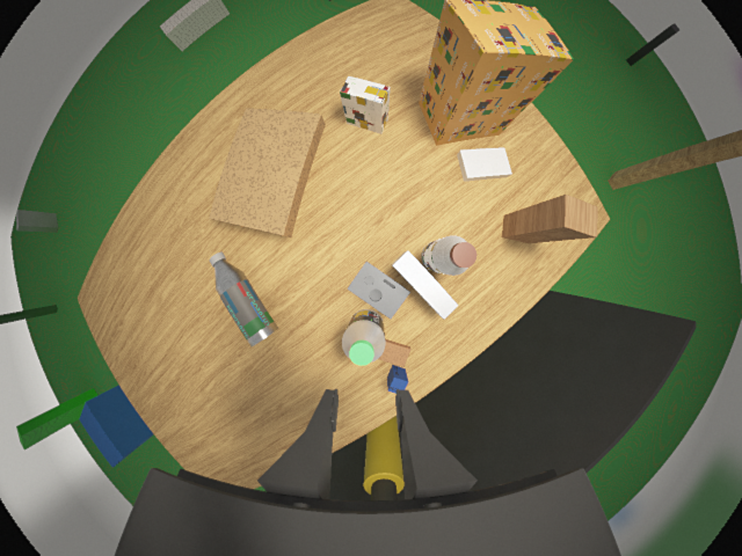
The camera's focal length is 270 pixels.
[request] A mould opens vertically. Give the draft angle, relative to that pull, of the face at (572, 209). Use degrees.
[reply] approximately 89 deg
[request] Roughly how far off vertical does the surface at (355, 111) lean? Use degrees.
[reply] approximately 0 deg
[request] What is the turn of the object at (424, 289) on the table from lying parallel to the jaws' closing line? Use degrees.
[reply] approximately 46 deg
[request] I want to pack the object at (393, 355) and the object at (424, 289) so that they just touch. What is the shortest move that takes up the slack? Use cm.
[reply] approximately 7.6 cm
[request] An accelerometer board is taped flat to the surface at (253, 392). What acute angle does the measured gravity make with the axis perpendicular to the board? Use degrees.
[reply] approximately 0 deg
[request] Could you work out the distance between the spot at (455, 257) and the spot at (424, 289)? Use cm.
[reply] approximately 10.9 cm
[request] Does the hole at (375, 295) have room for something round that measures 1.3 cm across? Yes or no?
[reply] yes
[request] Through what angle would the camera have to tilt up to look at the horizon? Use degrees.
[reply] approximately 86 deg
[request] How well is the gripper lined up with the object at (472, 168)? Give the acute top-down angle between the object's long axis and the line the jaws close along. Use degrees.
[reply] approximately 11 deg
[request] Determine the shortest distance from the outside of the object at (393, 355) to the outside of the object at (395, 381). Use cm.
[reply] approximately 0.7 cm
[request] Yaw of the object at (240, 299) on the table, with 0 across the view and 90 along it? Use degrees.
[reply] approximately 56 deg
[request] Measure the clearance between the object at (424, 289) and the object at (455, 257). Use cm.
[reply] approximately 0.8 cm
